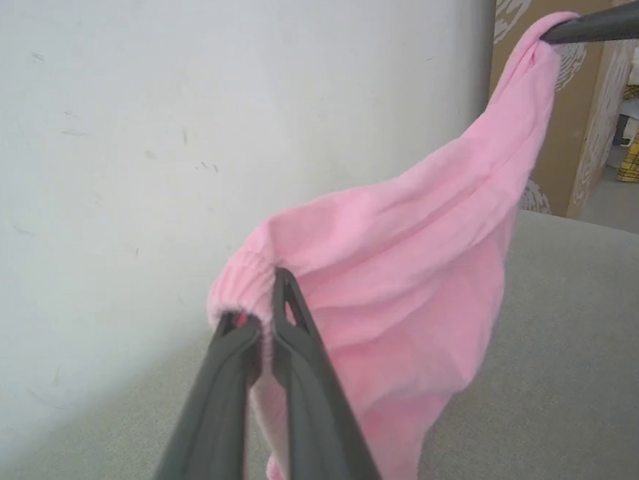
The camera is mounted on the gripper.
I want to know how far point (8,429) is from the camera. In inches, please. 18.2
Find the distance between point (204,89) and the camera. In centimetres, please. 51.2
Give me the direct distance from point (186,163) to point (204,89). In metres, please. 0.113
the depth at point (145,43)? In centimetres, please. 43.7
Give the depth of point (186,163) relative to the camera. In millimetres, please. 528
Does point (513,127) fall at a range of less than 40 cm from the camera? Yep
